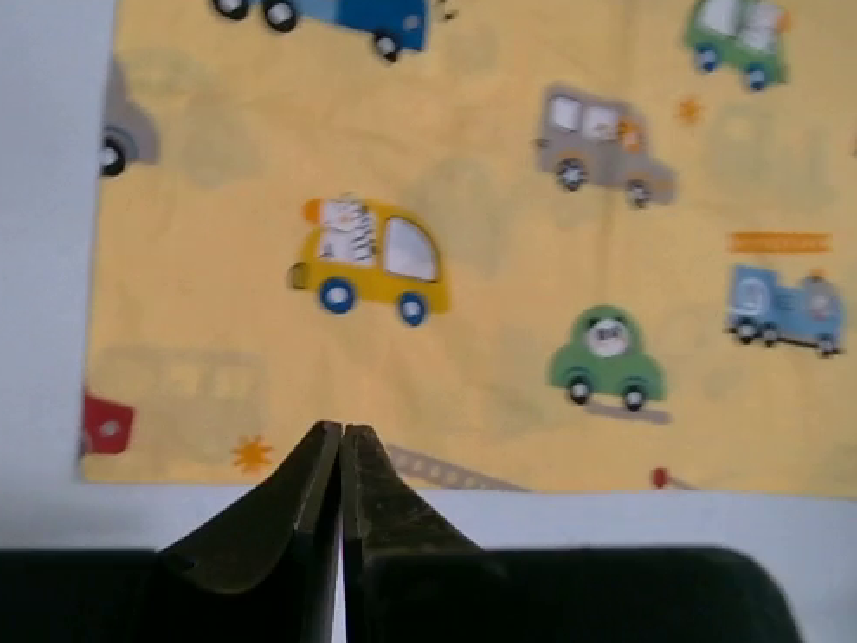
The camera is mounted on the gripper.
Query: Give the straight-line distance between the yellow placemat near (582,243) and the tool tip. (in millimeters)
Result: Approx. 287mm.
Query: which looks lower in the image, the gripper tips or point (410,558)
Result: Point (410,558).
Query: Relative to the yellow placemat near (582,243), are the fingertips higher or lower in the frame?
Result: Lower.
